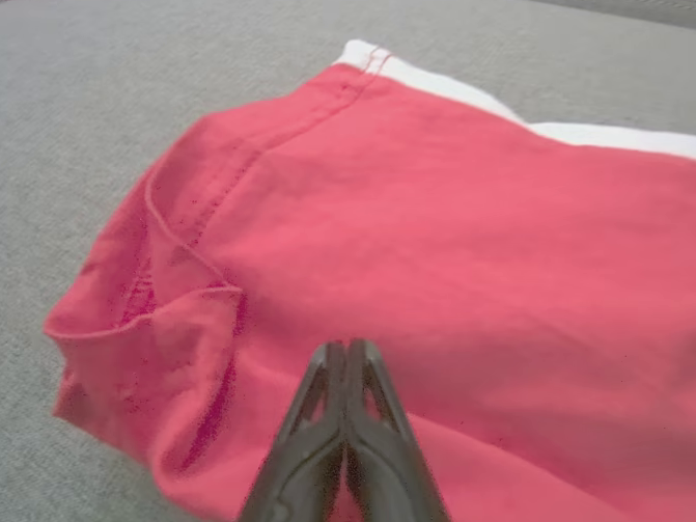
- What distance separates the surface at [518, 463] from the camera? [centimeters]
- Its depth is about 8.8 centimeters.
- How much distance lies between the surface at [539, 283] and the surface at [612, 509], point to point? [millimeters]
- roughly 45 millimeters
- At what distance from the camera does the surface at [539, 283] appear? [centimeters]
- Somewhere near 10.8 centimeters.
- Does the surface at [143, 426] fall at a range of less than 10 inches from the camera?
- Yes
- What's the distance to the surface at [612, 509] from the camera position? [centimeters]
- Somewhere near 8.5 centimeters.
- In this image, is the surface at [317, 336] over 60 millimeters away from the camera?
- Yes
